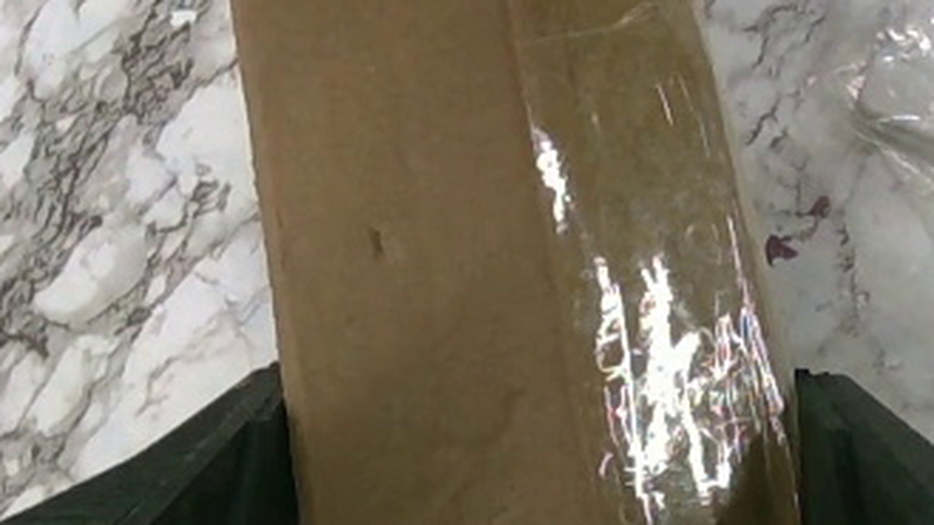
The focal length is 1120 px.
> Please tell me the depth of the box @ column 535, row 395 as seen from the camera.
about 13.3 centimetres
